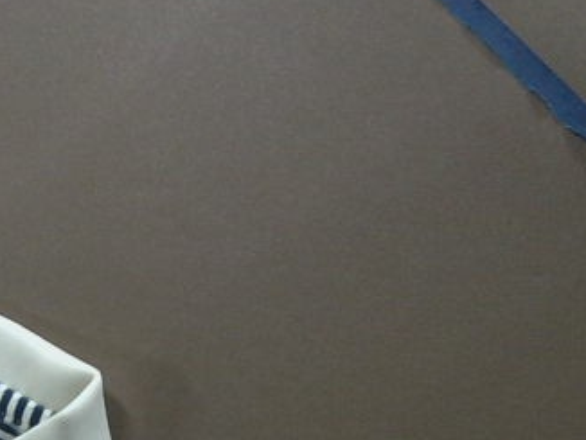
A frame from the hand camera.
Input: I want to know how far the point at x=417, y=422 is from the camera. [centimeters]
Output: 27.2 cm
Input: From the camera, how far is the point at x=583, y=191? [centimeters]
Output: 28.1 cm
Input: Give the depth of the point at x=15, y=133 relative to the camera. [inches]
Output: 12.3 in
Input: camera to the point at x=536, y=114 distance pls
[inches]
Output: 11.3 in
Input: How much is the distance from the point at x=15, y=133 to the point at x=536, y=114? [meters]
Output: 0.187 m
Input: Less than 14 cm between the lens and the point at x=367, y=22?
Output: No
